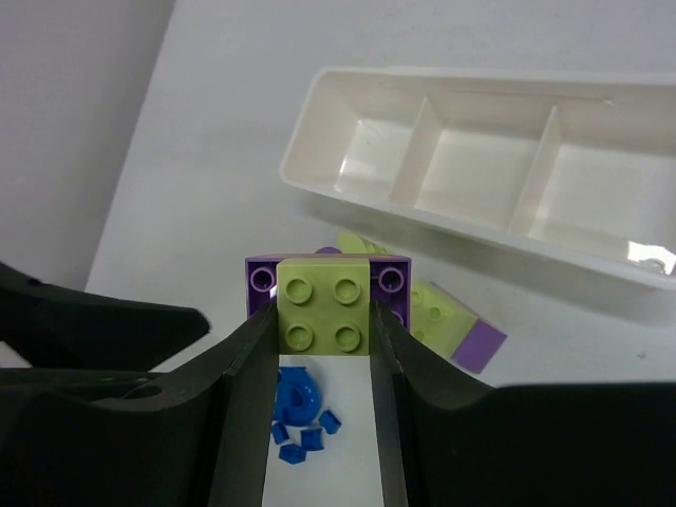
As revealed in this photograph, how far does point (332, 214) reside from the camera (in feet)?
1.21

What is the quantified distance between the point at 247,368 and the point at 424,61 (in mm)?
330

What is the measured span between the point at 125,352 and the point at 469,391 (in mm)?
174

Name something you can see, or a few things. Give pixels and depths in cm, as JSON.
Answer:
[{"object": "yellow-green brick", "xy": [324, 307], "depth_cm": 13.8}, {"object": "purple brick", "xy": [392, 281], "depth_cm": 15.4}]

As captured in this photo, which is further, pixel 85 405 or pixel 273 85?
pixel 273 85

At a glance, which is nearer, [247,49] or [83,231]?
[247,49]

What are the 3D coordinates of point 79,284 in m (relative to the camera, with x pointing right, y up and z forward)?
(-0.400, -0.043, 0.635)

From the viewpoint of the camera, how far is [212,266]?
1.467ft

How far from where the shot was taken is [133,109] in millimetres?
684

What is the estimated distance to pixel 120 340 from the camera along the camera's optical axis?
191 mm

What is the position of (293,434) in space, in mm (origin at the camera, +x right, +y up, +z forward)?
(-39, -147, 344)

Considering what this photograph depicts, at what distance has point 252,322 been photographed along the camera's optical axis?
0.12 m

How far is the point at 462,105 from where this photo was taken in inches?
11.17

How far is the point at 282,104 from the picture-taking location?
43.8 centimetres

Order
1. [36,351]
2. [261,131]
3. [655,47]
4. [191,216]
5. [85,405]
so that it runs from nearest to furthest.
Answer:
[85,405]
[36,351]
[655,47]
[261,131]
[191,216]

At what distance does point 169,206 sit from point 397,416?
1.667 ft

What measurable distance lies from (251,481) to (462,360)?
0.640ft

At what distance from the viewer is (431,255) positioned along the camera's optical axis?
30.8 cm
